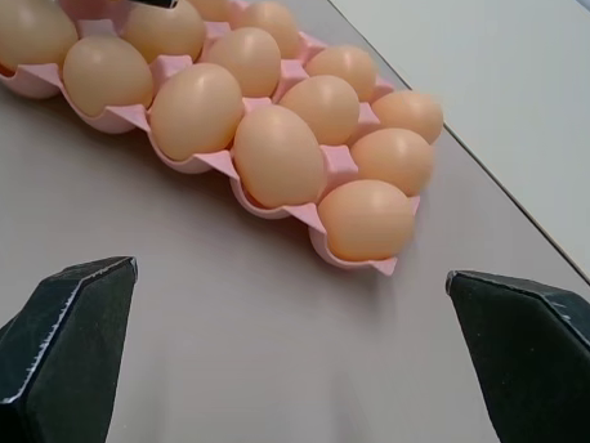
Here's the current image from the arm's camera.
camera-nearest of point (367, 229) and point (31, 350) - point (31, 350)
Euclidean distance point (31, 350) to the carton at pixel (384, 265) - 18.1 centimeters
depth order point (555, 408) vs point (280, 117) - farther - point (280, 117)
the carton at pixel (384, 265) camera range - 22.5 centimeters
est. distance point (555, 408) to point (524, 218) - 27.7 centimeters
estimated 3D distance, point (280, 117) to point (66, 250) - 10.7 centimeters
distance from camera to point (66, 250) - 20.1 centimeters
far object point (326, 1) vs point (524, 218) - point (326, 1)
